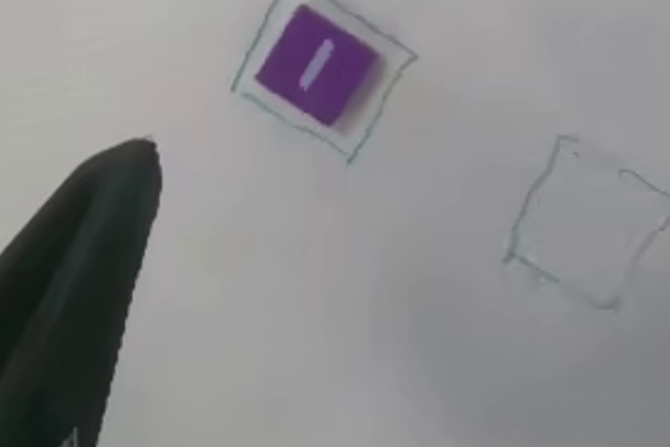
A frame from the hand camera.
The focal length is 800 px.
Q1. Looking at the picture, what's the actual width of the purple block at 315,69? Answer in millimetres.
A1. 29 mm

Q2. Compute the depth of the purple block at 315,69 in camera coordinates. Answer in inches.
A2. 10.3 in

